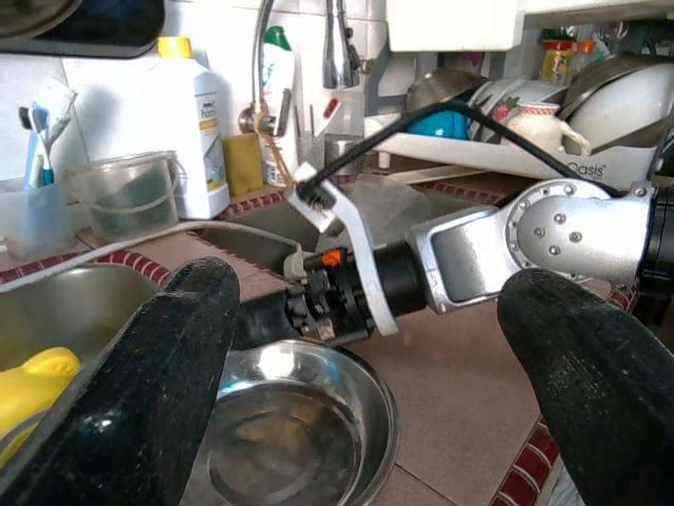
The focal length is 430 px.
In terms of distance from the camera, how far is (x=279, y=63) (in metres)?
0.67

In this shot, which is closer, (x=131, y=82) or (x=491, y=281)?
(x=491, y=281)

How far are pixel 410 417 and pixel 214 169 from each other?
44.2 cm

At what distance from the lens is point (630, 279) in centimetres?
21.7

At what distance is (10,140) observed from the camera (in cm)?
47.3

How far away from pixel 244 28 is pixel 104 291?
457 mm

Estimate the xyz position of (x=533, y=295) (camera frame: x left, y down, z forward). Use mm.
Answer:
(-42, 9, 90)

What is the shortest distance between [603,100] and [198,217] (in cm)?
62.6

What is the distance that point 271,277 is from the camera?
43.6cm

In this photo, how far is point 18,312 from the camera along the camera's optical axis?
1.440 ft

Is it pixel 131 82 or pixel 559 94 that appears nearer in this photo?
pixel 131 82

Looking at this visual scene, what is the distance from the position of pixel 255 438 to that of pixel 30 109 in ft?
1.27

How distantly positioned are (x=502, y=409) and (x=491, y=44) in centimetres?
57.1

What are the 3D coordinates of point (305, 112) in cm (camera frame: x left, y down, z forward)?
(5.7, -24.6, 73.1)

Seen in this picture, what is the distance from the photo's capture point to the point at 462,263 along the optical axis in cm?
25.0

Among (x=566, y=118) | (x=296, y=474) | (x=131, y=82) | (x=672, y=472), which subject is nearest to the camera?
(x=672, y=472)

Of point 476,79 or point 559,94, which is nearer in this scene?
point 559,94

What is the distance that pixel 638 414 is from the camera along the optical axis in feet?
0.20

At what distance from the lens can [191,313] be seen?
74 millimetres

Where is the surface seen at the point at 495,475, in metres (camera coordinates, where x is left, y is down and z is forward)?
(-0.085, 0.121, 0.227)

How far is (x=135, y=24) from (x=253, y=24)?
224 mm

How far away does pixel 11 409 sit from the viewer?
1.187 feet

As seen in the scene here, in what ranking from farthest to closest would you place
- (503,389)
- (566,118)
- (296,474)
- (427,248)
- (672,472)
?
(566,118), (503,389), (427,248), (296,474), (672,472)
